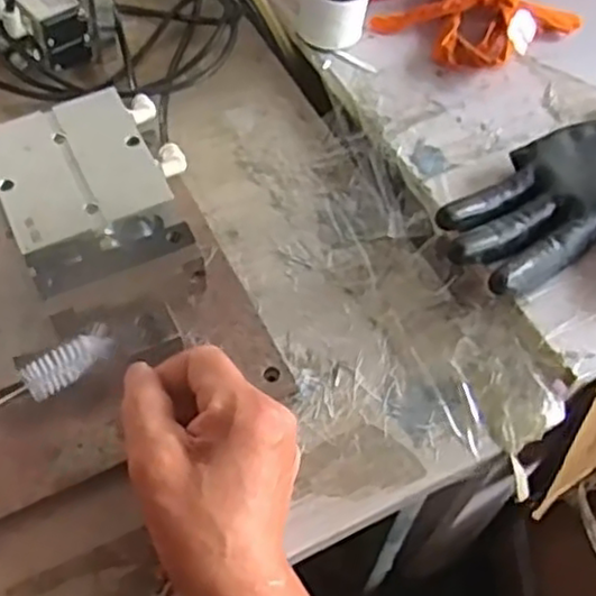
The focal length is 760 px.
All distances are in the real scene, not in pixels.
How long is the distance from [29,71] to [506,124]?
1.174ft

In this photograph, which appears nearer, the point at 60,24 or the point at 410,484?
the point at 410,484

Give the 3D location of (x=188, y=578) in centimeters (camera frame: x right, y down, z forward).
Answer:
(-4.9, 12.4, 33.9)

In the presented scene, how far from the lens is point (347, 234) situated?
1.676 ft

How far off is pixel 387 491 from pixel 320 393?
0.069m

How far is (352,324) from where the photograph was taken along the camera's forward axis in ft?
1.565

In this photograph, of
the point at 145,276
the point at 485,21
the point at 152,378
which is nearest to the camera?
the point at 152,378

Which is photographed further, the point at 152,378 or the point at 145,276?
the point at 145,276

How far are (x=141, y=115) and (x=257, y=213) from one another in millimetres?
108

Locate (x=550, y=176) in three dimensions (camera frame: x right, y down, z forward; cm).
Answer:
(15.8, -7.6, 48.2)

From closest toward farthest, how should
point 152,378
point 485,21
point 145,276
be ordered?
point 152,378
point 145,276
point 485,21

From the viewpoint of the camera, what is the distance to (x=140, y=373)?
0.387 m

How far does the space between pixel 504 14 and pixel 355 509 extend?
38.8 cm

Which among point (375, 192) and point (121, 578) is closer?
point (121, 578)

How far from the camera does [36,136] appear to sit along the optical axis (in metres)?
0.490

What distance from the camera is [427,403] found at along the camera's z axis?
0.444 m

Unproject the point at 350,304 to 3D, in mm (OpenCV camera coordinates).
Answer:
(33, 4, 485)

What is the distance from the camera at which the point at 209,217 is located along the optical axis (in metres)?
0.519

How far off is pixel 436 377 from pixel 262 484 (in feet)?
0.475

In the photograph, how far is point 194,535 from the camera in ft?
1.103

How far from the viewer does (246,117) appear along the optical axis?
57.1cm

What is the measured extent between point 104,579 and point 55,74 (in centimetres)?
37.5

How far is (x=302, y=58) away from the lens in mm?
584
